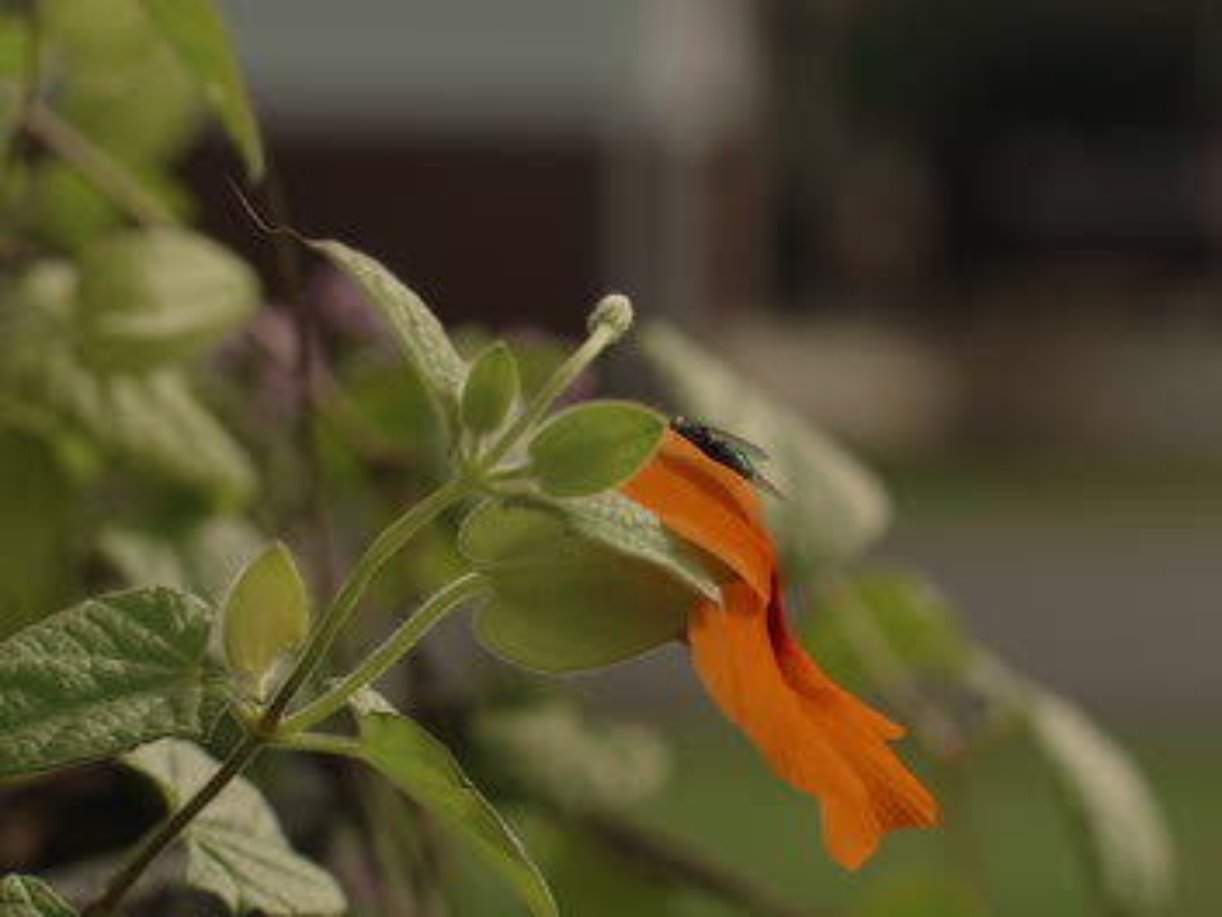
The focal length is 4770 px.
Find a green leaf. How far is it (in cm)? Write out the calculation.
Position in the image: (581, 581)
Endpoints: (463, 554), (716, 592)
Apparent size = √((716 - 463)² + (592 - 554)²) = 256 px
True size ≈ 1.7 cm
Depth = focal length × true size / apparent size = 4770 × 1.7 / 256 = 31.7 cm
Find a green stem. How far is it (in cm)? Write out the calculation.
Position in the image: (359, 588)
Endpoints: (262, 720), (456, 477)
Apparent size = √((456 - 262)² + (720 - 477)²) = 311 px
True size ≈ 2.0 cm
Depth = focal length × true size / apparent size = 4770 × 2.0 / 311 = 30.7 cm
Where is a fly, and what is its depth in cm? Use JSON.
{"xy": [727, 449], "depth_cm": 33.3}
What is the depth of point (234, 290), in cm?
45.8
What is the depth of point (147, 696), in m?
0.317
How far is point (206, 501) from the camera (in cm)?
48.5
